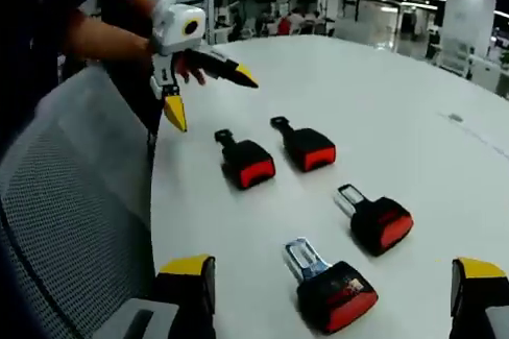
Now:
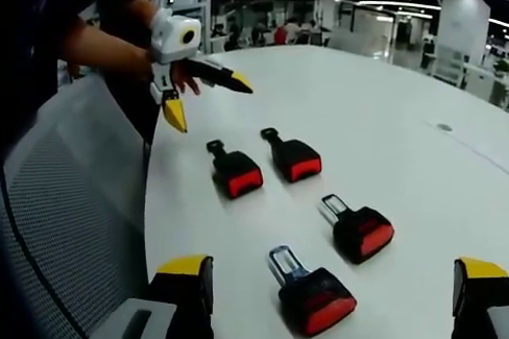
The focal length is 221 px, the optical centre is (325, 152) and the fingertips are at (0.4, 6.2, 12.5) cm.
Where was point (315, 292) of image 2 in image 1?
[336, 287]
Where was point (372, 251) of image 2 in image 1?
[392, 243]
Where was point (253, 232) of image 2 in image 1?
[267, 224]
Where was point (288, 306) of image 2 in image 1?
[306, 302]
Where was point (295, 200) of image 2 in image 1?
[309, 191]
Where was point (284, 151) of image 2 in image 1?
[296, 140]
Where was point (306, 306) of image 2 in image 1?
[326, 302]
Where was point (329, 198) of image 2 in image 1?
[345, 188]
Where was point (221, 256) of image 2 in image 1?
[232, 250]
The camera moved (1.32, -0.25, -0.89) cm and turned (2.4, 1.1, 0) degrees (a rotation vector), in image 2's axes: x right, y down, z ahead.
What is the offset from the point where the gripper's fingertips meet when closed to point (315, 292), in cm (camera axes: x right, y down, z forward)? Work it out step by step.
Match in image 1: (336, 287)
Lens distortion: too large to triangulate
Depth ~ 14.3 cm
Right of the camera ~ -0.7 cm
Down from the camera ~ 10.6 cm
Offset = (right, down, depth) - fingertips = (-0.7, 10.6, 14.3) - (0.4, 6.2, 12.5) = (-1.1, 4.4, 1.8) cm
Between the fingers? no
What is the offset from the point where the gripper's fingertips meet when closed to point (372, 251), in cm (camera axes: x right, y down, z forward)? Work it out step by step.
Match in image 1: (392, 243)
Lens distortion: too large to triangulate
Depth ~ 19.6 cm
Right of the camera ~ 4.6 cm
Down from the camera ~ 9.7 cm
Offset = (right, down, depth) - fingertips = (4.6, 9.7, 19.6) - (0.4, 6.2, 12.5) = (4.2, 3.5, 7.1) cm
Between the fingers? no
